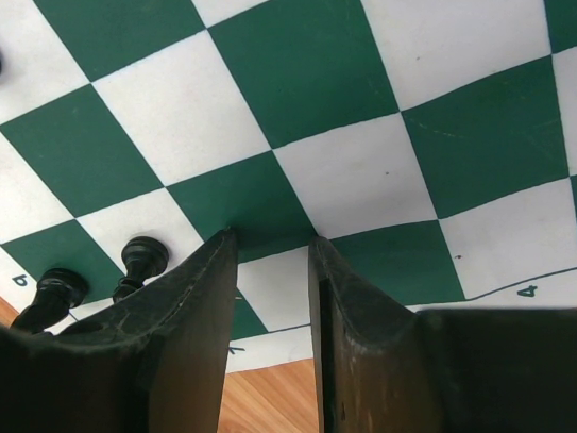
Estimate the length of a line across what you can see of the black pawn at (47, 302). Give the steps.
Actual span ≈ 1.3 cm
Edges: (35, 294), (66, 315)
Span in pixels = sqrt((66 - 35)^2 + (315 - 294)^2) = 37 px
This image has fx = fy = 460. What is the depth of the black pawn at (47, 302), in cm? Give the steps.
Distance = focal length * actual span / span in pixels = 460 * 1.3 / 37 = 16.2 cm
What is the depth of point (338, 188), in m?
0.135
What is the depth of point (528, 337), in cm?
3.3
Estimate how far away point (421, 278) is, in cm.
15.2
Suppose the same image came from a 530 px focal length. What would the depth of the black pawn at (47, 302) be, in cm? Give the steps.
Distance = focal length * actual span / span in pixels = 530 * 1.3 / 37 = 18.6 cm
